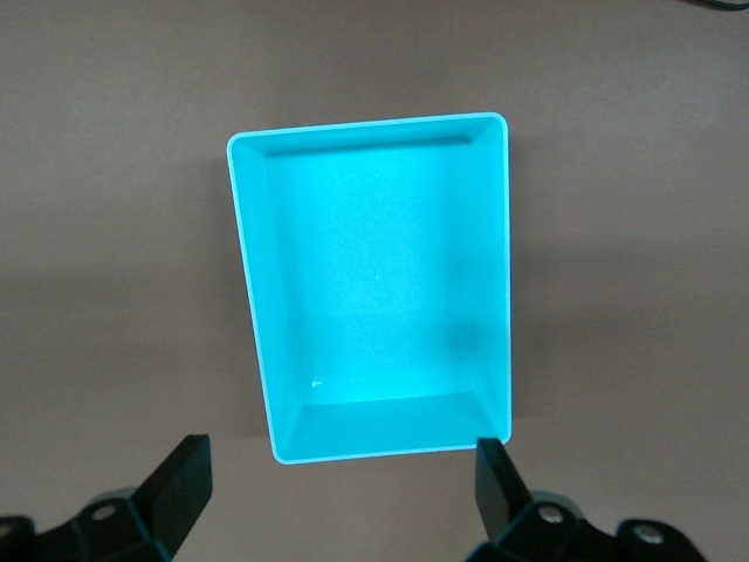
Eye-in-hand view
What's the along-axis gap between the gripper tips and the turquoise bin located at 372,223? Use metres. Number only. 0.287
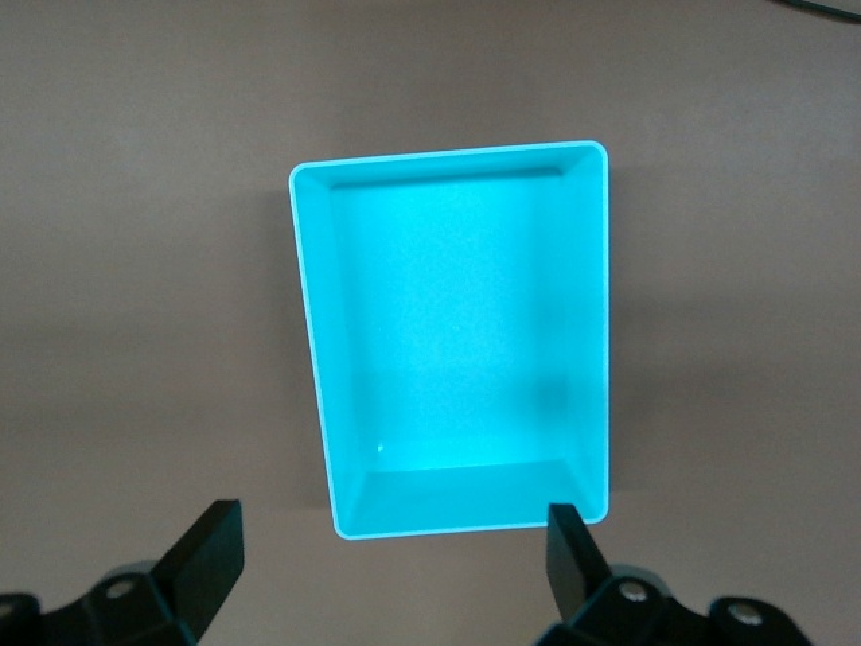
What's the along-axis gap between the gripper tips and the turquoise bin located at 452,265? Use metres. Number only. 0.289
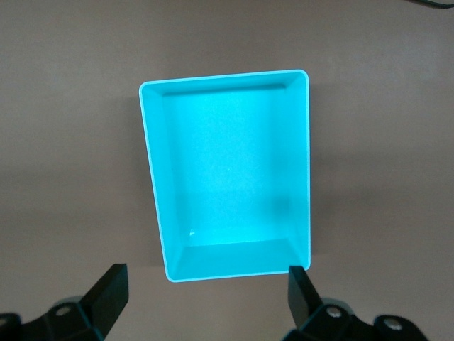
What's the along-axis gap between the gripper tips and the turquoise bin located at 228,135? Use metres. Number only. 0.289
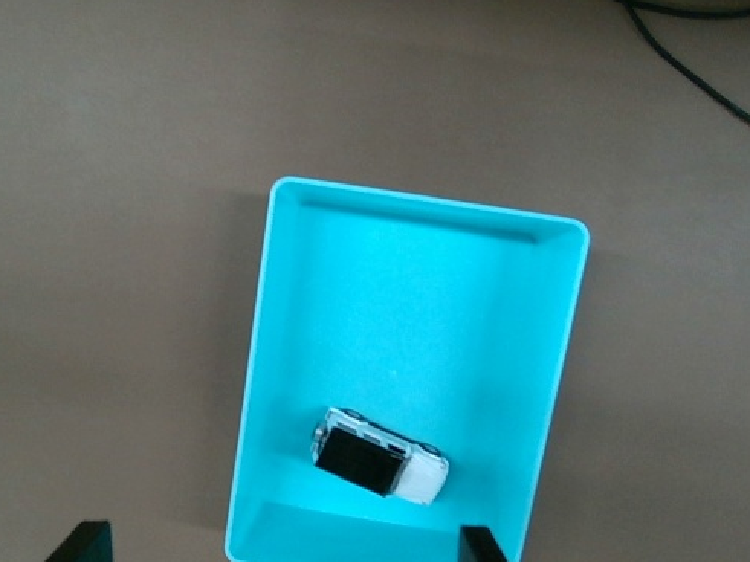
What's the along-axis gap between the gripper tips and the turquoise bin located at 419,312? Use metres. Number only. 0.333
